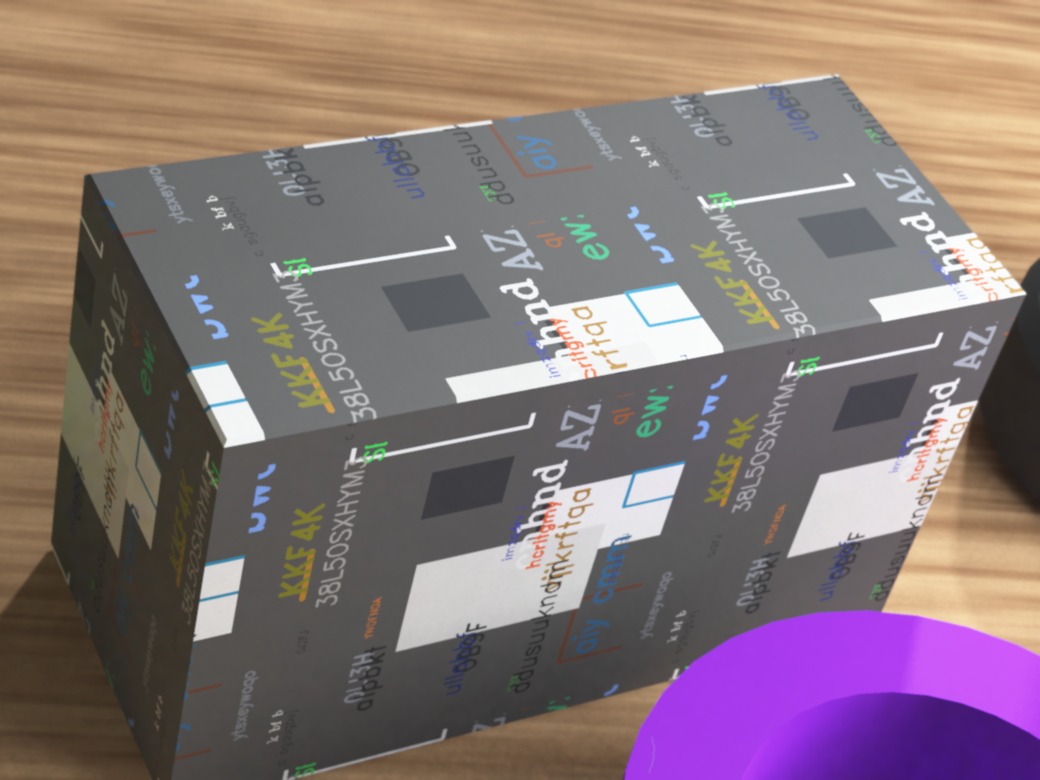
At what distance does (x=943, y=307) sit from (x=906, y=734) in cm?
8.0

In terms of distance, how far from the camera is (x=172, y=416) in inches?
15.50

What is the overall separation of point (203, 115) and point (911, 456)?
0.719 ft

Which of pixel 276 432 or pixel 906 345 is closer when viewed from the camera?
pixel 276 432

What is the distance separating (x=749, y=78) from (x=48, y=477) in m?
0.25

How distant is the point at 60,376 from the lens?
51.6 centimetres

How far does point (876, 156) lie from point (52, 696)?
19.3cm

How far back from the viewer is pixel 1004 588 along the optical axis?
1.726ft

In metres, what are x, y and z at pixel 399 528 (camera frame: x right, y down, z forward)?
(-0.021, 0.024, 0.408)

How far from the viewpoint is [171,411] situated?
1.291 ft

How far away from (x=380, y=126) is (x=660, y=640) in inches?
7.43

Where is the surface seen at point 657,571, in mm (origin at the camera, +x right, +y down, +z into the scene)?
(27, 35, 454)

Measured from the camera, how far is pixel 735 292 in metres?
0.43

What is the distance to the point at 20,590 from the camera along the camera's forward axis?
0.47 m

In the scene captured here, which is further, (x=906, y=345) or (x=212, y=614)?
(x=906, y=345)

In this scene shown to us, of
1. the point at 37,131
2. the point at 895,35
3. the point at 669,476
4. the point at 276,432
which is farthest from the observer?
the point at 895,35

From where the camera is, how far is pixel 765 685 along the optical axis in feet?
1.40

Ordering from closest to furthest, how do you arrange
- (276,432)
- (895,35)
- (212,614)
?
(276,432) → (212,614) → (895,35)

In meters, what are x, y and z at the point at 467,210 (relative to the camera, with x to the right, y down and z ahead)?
(-0.010, -0.033, 0.428)

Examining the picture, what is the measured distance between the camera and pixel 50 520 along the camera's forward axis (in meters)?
0.48

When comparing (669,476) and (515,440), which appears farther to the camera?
(669,476)

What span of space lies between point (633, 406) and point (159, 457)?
0.08m

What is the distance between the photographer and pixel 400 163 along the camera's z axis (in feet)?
1.42
